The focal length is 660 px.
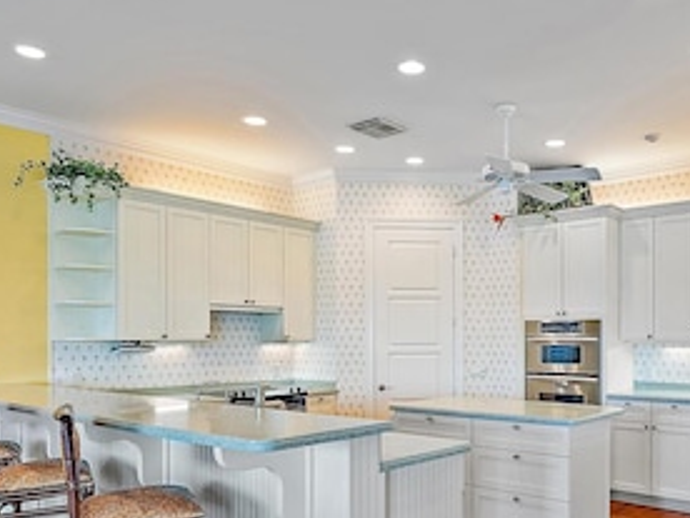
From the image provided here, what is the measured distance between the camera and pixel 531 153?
584cm

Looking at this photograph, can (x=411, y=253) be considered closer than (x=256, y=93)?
No

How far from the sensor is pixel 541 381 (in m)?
5.83

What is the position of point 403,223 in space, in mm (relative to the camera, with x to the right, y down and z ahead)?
(605, -299, 6490)

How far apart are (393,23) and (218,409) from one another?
212cm

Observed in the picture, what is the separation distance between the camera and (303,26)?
368cm

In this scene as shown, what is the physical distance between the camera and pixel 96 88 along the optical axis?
470 centimetres

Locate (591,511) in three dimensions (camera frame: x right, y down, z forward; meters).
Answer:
(1.50, 1.53, 3.71)

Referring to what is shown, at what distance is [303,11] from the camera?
3512 mm

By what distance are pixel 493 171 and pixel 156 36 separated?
2.09 metres

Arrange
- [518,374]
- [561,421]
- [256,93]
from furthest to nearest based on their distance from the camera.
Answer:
[518,374], [256,93], [561,421]

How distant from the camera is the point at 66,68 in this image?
14.4ft

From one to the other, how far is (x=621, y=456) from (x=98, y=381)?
4.25 metres

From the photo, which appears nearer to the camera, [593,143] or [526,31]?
[526,31]

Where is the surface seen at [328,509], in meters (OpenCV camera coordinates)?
(-0.05, 0.89, 2.26)

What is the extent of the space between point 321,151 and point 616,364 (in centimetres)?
316

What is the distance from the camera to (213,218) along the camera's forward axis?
590 cm

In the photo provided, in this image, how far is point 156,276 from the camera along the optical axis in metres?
5.46

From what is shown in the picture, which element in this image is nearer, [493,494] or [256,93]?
[493,494]

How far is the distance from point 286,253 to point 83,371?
2.03m

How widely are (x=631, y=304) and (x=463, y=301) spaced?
5.13 ft

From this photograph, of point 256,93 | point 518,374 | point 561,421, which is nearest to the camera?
point 561,421

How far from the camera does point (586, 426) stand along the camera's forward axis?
12.2ft
